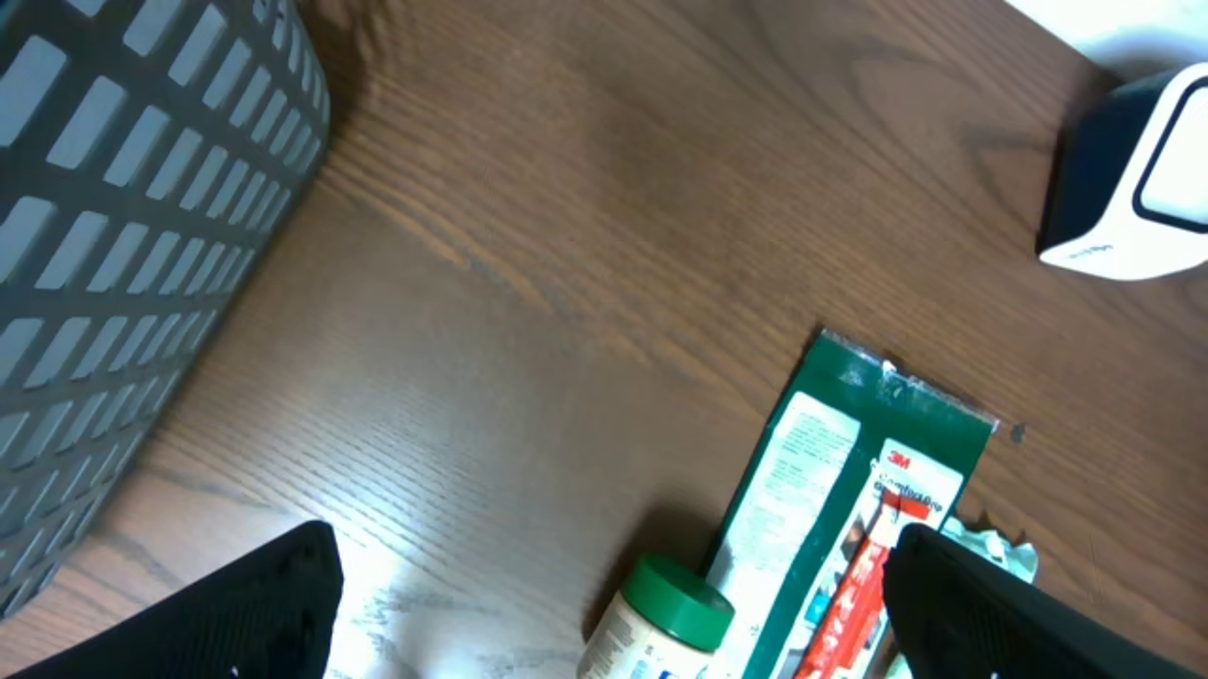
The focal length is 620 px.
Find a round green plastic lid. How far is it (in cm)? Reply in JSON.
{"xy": [669, 595], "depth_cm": 34.1}
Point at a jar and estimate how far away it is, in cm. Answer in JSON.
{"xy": [661, 632], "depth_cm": 33.8}
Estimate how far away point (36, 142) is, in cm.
15.1
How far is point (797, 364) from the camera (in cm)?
41.6
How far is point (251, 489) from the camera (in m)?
0.367
